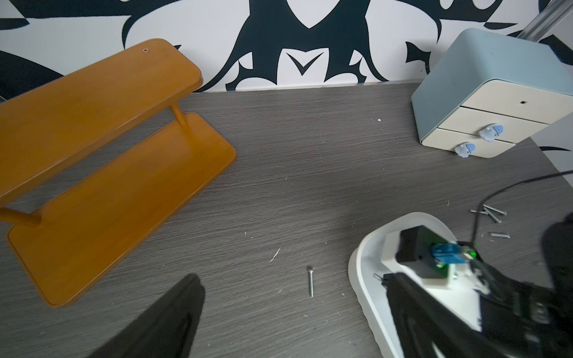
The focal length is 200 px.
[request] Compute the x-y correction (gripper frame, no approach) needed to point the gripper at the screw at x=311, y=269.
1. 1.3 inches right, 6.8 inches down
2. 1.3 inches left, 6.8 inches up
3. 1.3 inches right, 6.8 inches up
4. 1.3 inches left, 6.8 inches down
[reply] 1.
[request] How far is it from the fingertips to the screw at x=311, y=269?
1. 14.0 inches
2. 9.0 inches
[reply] 2.
